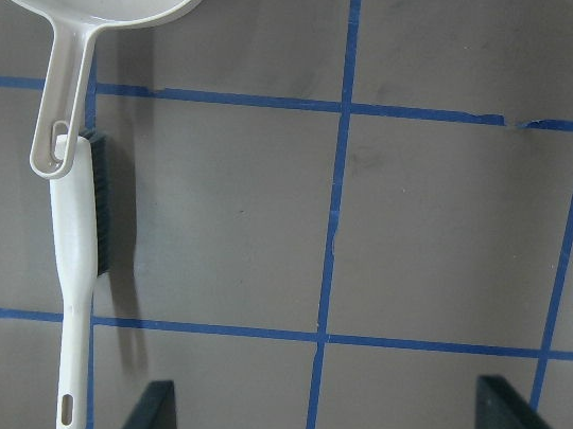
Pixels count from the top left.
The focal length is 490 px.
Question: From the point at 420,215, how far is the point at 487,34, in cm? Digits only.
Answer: 18.3

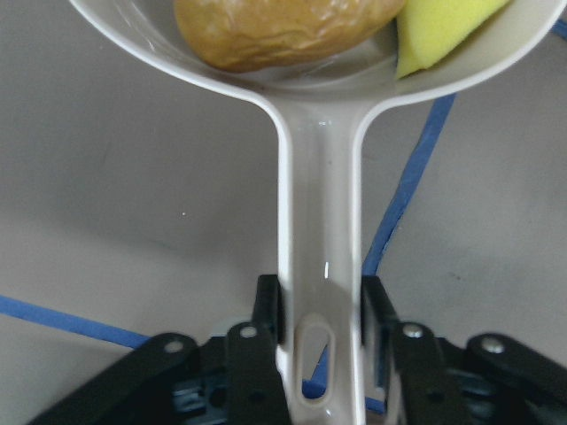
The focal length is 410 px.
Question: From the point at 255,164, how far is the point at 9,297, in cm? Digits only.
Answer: 15.0

